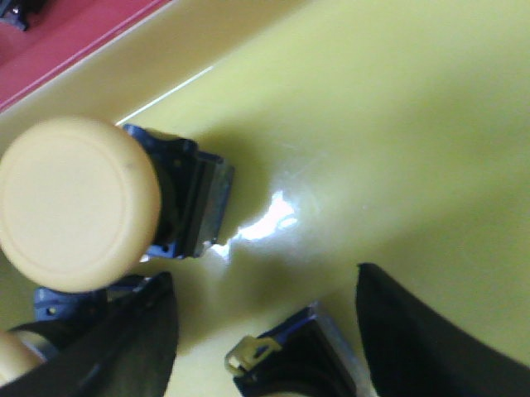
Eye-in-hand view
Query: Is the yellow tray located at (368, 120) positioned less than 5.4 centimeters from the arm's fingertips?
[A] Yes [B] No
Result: B
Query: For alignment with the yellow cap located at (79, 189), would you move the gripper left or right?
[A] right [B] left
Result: B
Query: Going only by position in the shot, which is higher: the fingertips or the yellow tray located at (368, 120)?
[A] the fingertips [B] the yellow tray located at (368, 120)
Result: B
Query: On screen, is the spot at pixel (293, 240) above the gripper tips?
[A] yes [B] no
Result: A
